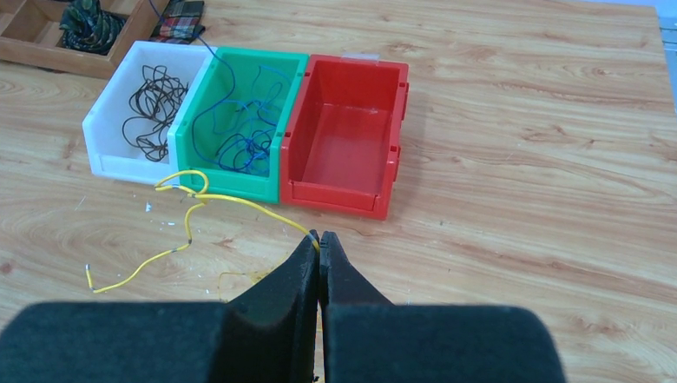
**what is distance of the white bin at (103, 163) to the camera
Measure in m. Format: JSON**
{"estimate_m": 0.448}

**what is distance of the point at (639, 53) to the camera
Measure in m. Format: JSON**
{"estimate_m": 0.521}

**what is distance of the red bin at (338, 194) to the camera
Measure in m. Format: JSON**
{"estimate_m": 0.401}

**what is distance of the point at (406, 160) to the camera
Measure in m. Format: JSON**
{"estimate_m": 0.466}

